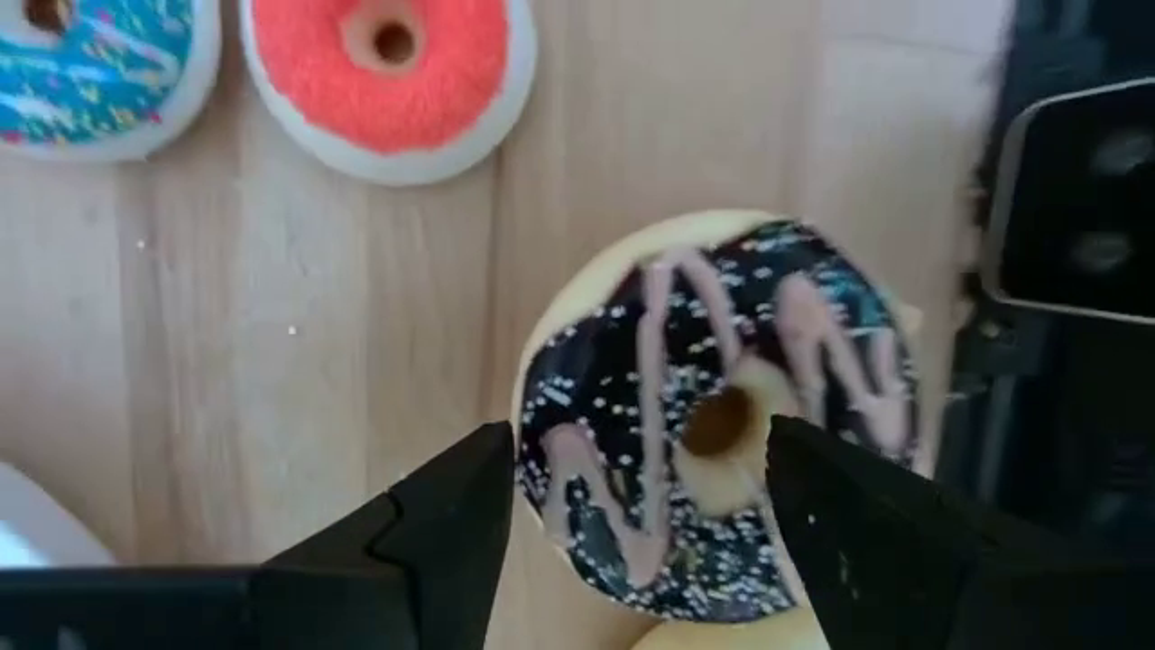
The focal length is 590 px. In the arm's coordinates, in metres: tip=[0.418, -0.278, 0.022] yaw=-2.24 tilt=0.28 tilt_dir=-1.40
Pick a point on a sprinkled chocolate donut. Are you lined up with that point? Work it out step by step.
Sprinkled chocolate donut: at (724, 425)
Going straight down, the gripper lands at: (636, 433)
Gap right in the picture ~ 0.011 m
Gap up in the picture ~ 0.005 m
Picture right, in the arm's axes = (cos(yaw), sin(yaw)) = (cos(-2.24), sin(-2.24)) = (-0.620, -0.784)
Picture up, in the arm's axes = (-sin(yaw), cos(yaw)) = (0.784, -0.620)
Move = gap right * picture right + gap up * picture up = 0.011 * (-0.620, -0.784) + 0.005 * (0.784, -0.620) = (-0.003, -0.012) m
Target = tip + move = (0.418, -0.278) + (-0.003, -0.012) = (0.415, -0.290) m
Distance to move = sqrt((-0.003)**2 + (-0.012)**2) = 0.012 m
Lined up (within 0.02 m)? 0.012 < 0.02, so yes
